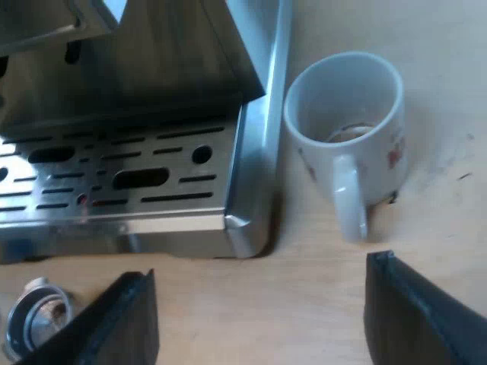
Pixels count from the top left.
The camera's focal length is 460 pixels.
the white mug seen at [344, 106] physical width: 7.7 cm
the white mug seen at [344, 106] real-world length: 11.9 cm
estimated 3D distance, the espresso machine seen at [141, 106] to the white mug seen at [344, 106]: 19.0 cm
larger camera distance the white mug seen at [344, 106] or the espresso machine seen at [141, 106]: the espresso machine
